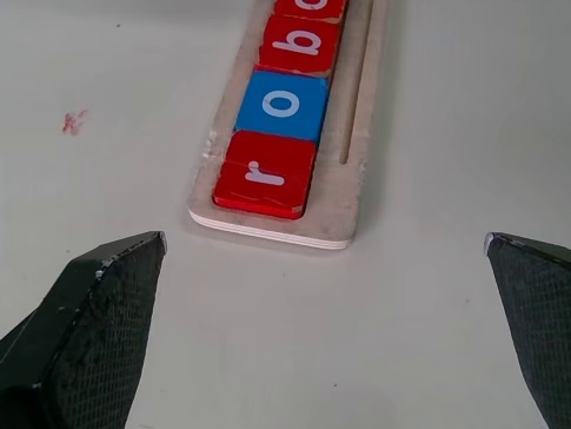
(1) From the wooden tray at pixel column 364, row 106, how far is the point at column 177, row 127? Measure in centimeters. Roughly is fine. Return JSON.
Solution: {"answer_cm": 7}
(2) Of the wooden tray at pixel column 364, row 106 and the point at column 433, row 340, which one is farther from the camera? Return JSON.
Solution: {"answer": "wooden tray at pixel column 364, row 106"}
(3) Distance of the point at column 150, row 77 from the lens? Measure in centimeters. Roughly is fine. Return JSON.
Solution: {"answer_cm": 19}
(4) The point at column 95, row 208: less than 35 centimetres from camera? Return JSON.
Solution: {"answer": true}
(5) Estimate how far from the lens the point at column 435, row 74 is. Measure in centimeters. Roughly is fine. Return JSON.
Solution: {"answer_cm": 20}
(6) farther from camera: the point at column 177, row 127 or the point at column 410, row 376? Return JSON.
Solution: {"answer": "point at column 177, row 127"}
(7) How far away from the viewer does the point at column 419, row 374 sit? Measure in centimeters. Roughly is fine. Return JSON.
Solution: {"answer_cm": 14}
